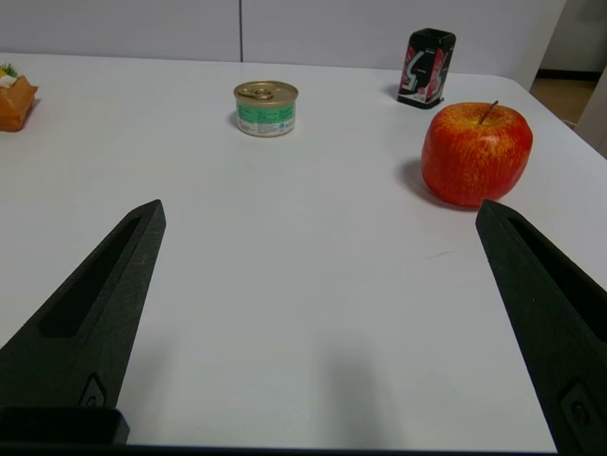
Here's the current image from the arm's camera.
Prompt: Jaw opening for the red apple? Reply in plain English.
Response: To fit around the red apple, the fingers should spread 0.074 m.

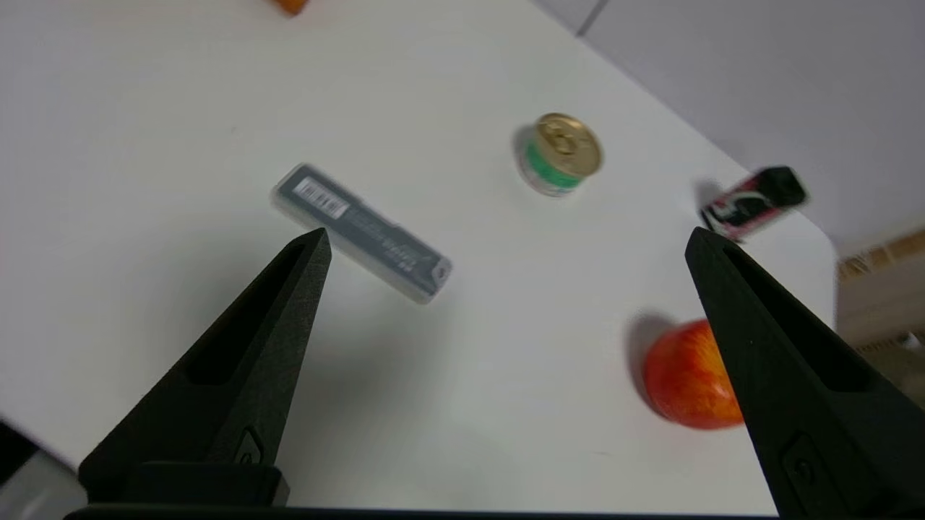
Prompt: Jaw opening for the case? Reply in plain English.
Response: To fit around the case, the fingers should spread 0.035 m.

